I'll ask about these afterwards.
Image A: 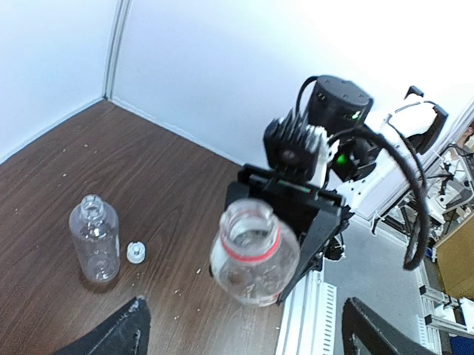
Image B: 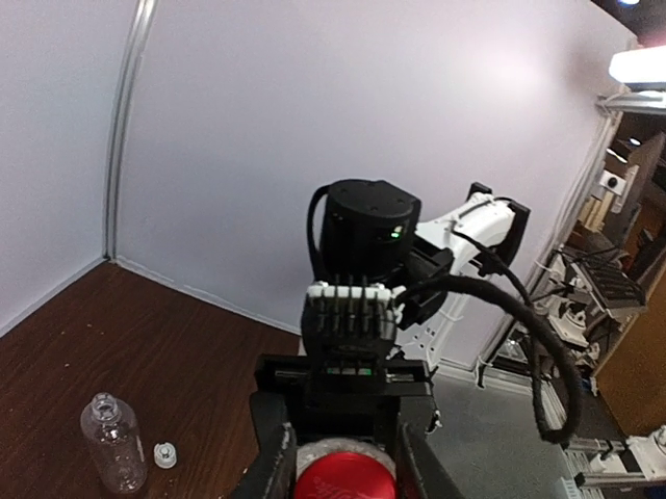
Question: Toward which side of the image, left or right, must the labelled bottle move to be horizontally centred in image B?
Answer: Right.

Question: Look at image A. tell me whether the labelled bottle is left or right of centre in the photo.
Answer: Left.

